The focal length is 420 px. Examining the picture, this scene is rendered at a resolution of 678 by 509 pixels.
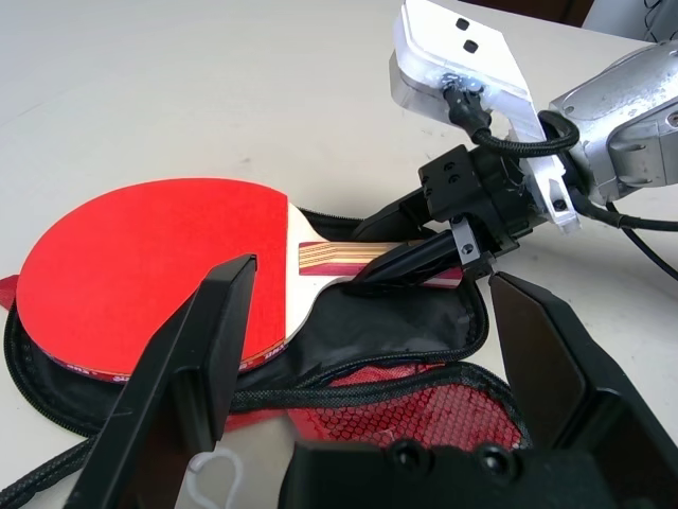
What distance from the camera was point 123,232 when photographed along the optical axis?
0.25 m

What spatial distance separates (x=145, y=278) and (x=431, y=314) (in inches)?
6.47

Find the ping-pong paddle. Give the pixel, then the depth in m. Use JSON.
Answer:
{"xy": [159, 259], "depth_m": 0.239}

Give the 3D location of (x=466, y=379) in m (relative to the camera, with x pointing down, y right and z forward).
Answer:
(0.064, 0.067, 0.219)

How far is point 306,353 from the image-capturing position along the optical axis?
0.23 meters

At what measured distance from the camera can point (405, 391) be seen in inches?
8.27

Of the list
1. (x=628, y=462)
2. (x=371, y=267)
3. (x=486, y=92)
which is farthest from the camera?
(x=371, y=267)

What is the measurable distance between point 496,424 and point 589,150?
0.14 m

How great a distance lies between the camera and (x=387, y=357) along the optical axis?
0.732 feet

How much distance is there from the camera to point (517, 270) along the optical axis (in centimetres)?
30.1

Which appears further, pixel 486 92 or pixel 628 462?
pixel 486 92

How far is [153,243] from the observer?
24.5 centimetres

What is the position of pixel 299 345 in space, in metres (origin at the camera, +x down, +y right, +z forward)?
(0.048, -0.022, 0.229)

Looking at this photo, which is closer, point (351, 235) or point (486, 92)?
point (486, 92)

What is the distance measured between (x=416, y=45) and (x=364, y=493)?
0.539 ft

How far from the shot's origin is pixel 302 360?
0.734 feet

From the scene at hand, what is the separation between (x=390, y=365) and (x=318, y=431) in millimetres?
51

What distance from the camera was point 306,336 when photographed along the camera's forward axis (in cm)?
23.3
